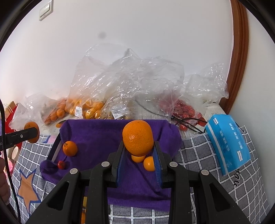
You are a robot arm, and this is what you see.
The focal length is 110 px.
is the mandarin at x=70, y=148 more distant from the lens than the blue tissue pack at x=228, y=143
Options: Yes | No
Yes
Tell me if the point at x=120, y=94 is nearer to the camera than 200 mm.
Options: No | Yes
No
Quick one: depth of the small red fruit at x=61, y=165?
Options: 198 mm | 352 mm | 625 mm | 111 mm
198 mm
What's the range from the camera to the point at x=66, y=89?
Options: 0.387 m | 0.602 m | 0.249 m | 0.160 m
0.387 m
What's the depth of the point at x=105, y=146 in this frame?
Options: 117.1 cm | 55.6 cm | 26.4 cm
26.4 cm
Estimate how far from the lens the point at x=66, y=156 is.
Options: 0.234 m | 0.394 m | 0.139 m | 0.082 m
0.234 m
